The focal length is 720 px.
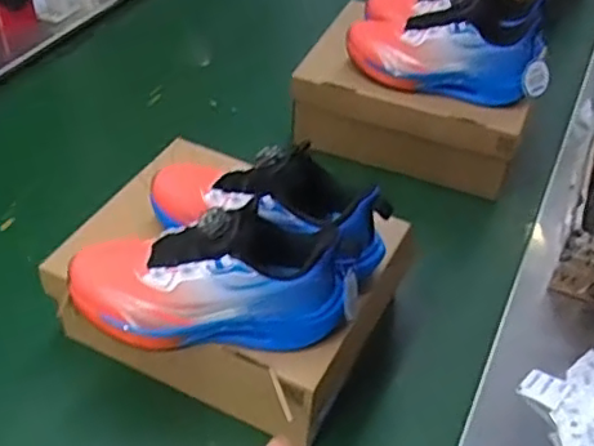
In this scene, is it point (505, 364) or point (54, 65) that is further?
point (54, 65)

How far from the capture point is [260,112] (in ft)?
3.66

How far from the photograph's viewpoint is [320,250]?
24.17 inches

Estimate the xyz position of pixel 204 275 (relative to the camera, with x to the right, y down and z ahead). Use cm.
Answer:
(-7.7, 4.4, 60.4)

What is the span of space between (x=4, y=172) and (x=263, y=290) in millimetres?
667

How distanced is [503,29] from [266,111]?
1.221 feet

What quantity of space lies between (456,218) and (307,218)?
0.37m

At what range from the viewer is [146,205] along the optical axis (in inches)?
30.04

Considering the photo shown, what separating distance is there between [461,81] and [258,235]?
0.41 m

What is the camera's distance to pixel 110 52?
143.9 cm

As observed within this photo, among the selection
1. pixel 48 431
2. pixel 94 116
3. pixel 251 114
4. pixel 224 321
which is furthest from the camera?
pixel 94 116

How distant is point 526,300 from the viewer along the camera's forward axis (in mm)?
903

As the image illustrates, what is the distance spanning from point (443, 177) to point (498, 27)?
0.697ft

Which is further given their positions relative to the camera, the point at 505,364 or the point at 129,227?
the point at 505,364

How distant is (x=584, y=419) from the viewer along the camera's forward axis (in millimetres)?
695

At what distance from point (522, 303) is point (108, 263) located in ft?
1.74

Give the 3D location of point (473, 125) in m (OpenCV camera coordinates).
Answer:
(0.228, -0.126, 0.919)

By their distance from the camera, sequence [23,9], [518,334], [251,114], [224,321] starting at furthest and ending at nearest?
[23,9], [251,114], [518,334], [224,321]

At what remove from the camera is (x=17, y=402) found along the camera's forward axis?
0.72 meters

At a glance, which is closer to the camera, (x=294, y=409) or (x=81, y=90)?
(x=294, y=409)

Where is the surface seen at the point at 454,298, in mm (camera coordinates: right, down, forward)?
(211, 101, 956)

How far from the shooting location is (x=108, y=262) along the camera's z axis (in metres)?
0.64

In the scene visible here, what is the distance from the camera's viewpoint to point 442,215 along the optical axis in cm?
96.9
